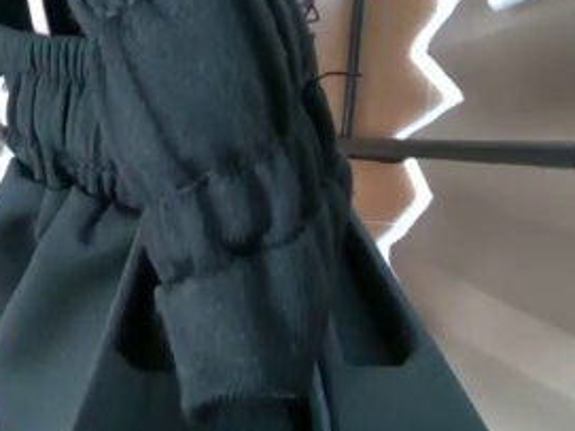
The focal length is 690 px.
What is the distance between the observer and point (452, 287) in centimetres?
118.6

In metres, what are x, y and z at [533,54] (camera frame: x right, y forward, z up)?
(0.332, 0.978, 0.222)

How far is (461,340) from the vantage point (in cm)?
115.2

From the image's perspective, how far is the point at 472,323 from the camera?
1117mm

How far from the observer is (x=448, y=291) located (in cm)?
120.1

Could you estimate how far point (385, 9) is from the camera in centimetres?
123.7

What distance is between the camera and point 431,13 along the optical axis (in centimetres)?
123.1

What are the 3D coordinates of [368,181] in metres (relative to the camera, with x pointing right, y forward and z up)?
(0.144, 1.301, 0.064)

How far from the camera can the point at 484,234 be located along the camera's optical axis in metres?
1.101

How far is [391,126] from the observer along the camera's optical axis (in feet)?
4.143

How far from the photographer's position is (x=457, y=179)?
3.900 ft
